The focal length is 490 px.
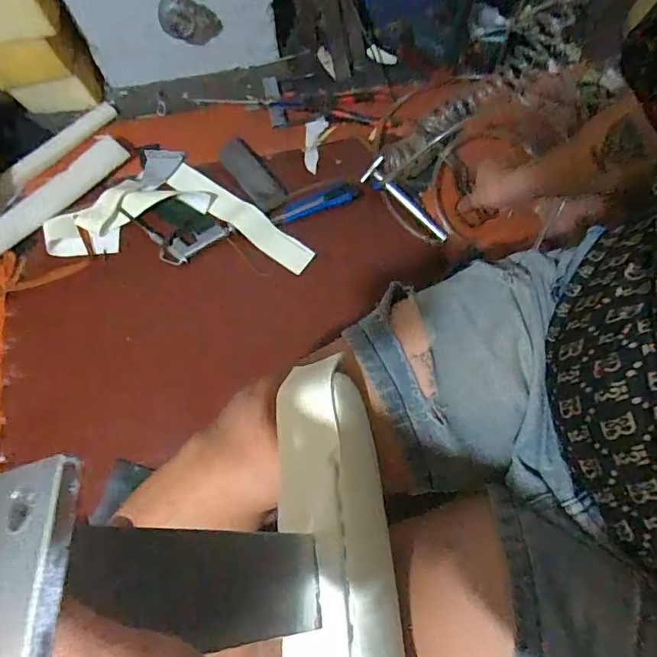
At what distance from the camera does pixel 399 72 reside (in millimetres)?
947

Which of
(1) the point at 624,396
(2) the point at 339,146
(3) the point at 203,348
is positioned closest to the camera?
(1) the point at 624,396

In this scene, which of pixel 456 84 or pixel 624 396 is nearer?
pixel 624 396

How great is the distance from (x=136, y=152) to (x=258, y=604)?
2.568 ft

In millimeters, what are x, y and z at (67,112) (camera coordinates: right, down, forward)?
(-476, -394, 890)

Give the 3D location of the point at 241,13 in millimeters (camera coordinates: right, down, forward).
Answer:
(-153, -553, 856)

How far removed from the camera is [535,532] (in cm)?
40.7

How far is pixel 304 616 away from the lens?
0.32 metres

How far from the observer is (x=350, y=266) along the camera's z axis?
0.81m

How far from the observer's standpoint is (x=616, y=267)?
1.366 feet

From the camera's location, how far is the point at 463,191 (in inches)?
32.55

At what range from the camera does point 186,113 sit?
3.000 ft

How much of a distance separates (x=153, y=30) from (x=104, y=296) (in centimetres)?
47.0

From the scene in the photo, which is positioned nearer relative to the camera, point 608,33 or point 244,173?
point 244,173

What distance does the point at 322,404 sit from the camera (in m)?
0.39

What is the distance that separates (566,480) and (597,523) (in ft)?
0.14

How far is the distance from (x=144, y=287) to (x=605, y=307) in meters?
0.65

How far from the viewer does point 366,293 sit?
0.81 metres

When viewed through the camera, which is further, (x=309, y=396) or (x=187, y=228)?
(x=187, y=228)

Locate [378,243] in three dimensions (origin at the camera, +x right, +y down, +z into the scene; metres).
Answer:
(0.083, -0.141, 0.808)

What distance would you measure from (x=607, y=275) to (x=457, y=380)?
0.511 feet

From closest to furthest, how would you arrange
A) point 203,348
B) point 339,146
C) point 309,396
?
point 309,396
point 203,348
point 339,146

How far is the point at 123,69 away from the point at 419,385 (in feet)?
2.66
